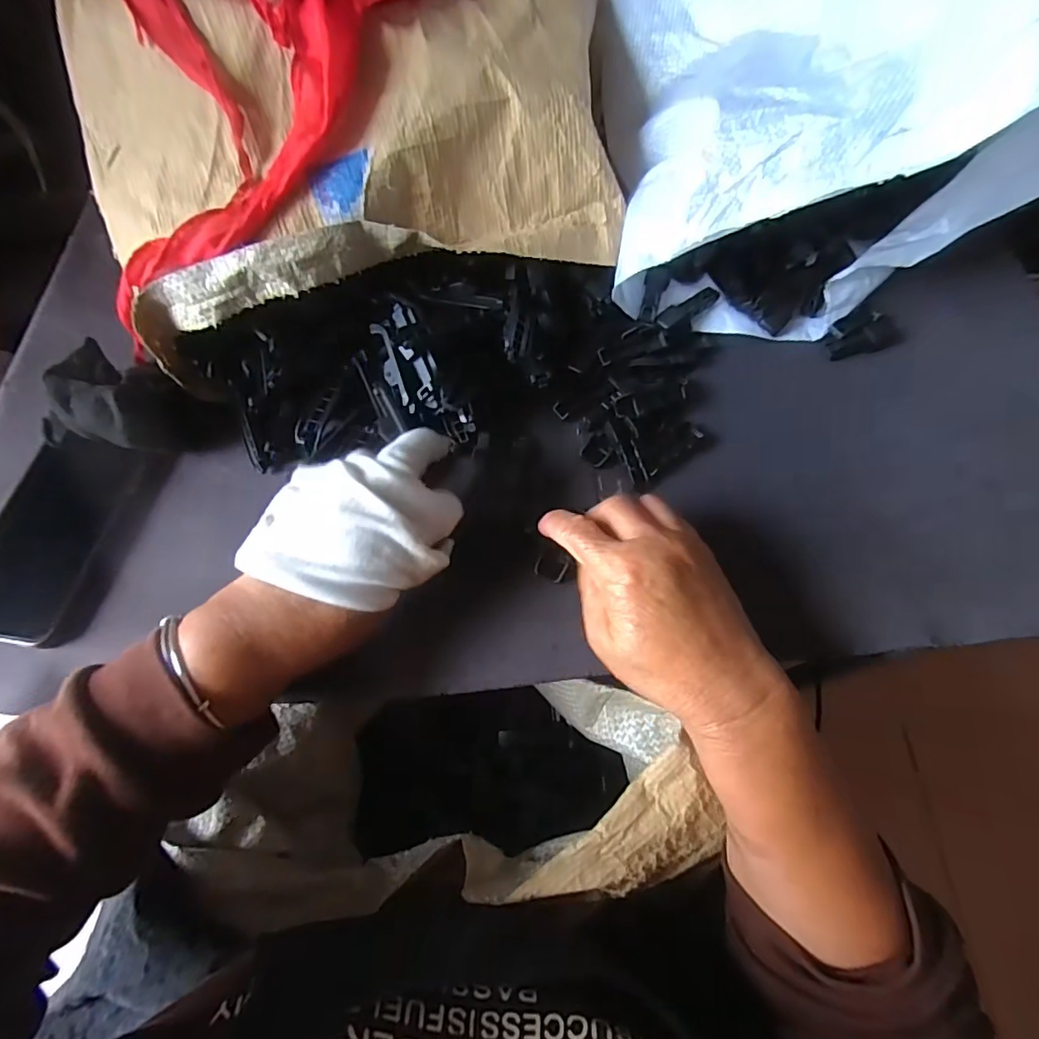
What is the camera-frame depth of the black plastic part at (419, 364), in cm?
36.5
